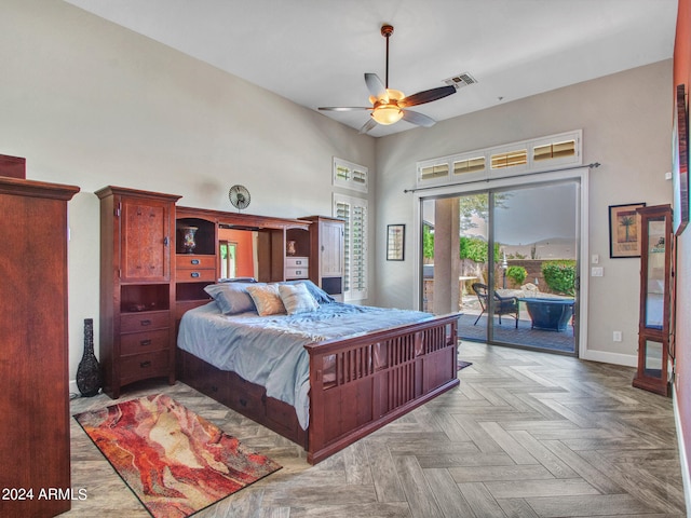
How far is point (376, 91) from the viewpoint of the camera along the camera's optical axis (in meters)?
3.20

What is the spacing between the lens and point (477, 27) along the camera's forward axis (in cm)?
353

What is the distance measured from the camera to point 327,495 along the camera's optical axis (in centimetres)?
193

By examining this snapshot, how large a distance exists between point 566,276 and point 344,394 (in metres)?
3.87

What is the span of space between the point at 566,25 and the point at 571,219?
2.32m

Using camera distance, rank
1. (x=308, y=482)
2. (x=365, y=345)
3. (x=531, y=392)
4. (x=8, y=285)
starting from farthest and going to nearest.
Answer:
(x=531, y=392) > (x=365, y=345) > (x=308, y=482) > (x=8, y=285)

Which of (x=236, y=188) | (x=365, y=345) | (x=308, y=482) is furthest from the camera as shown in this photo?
(x=236, y=188)

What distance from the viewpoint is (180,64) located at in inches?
160

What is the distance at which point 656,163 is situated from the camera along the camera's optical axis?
4066 mm

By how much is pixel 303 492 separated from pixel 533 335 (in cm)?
444

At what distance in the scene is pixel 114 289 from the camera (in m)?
3.22

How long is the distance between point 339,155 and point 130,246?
3691 millimetres

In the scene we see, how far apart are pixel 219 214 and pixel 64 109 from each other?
5.35 feet

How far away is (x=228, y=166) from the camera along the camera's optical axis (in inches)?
178

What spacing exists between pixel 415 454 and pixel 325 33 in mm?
3846

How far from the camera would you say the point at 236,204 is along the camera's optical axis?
4.53m

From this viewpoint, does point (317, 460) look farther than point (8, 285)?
Yes

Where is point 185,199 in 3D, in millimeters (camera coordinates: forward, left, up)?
(4113, 1823, 681)

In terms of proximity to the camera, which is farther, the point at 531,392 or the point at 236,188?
the point at 236,188

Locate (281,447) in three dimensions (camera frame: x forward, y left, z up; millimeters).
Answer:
(2436, 432, -1268)

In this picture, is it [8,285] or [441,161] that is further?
[441,161]

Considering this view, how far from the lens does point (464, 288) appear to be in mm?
5957

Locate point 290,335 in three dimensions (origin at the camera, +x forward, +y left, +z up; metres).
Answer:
(2.57, 0.39, -0.54)
